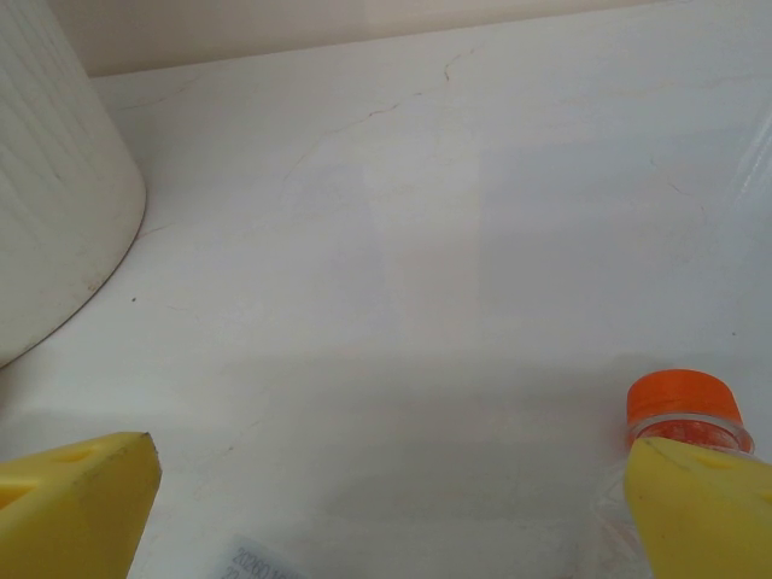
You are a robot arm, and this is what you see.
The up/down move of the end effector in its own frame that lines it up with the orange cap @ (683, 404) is 2.1 centimeters down.
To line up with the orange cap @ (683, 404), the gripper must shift right.
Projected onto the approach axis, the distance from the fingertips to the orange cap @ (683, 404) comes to 4.2 centimeters.
